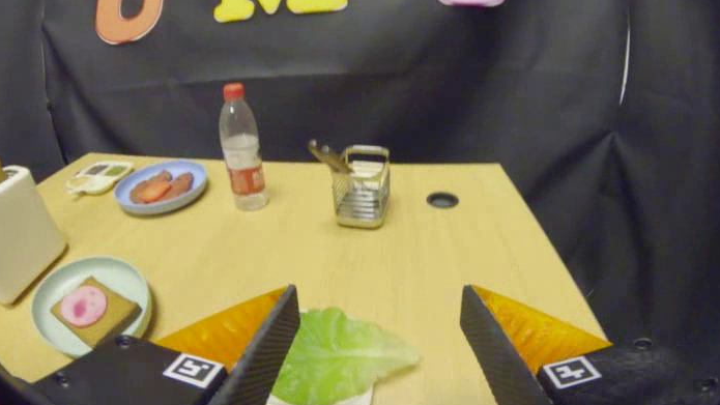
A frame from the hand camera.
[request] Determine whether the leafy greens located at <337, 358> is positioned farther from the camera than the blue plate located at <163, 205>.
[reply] No
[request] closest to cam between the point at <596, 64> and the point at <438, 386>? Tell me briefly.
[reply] Looks like the point at <438, 386>.
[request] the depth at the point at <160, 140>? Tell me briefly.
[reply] 86.2 cm from the camera.
